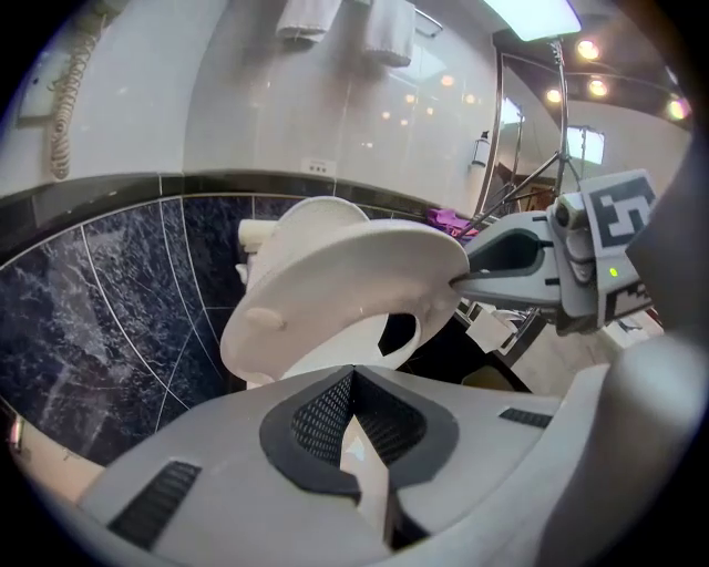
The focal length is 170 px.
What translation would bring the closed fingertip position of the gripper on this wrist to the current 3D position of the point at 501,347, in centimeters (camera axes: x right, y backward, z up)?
(38.7, -22.7, -12.2)

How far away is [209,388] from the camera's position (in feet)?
1.506

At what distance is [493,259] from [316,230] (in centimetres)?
31.1

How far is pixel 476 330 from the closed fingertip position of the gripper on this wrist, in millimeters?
465

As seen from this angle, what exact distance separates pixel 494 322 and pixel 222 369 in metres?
1.046

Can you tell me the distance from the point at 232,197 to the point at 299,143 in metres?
0.247

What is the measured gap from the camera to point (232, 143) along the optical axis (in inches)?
12.61

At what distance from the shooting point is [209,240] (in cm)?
42.8

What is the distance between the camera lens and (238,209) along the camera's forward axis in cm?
41.9

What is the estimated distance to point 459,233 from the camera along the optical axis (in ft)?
1.672

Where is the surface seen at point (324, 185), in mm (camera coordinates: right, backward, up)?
(-82, -460, 287)

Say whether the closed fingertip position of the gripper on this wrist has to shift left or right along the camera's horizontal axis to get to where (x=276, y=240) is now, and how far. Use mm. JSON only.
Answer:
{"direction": "left", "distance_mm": 157}

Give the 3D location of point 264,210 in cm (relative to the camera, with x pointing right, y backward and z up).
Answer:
(-25.9, -44.6, 20.8)

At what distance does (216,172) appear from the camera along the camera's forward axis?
0.343 m

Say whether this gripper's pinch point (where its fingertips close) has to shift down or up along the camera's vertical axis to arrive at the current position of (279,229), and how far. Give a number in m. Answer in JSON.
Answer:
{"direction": "up", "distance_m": 0.154}

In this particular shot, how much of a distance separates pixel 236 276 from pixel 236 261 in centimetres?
5.4

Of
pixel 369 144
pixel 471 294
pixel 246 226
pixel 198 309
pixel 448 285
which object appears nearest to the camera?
pixel 471 294

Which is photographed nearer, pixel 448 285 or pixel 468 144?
pixel 448 285

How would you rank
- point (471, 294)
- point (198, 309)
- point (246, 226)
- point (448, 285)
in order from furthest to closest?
point (198, 309), point (246, 226), point (448, 285), point (471, 294)

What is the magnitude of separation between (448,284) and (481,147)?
2.552ft

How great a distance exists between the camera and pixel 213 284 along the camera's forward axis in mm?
495

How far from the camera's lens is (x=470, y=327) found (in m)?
0.425

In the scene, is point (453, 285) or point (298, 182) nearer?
point (453, 285)

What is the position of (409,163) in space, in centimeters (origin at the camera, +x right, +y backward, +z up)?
(20.2, -49.8, 41.1)

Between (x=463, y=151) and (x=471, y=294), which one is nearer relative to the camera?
(x=471, y=294)

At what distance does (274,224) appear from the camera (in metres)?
0.429

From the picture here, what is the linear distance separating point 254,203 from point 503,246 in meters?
0.561
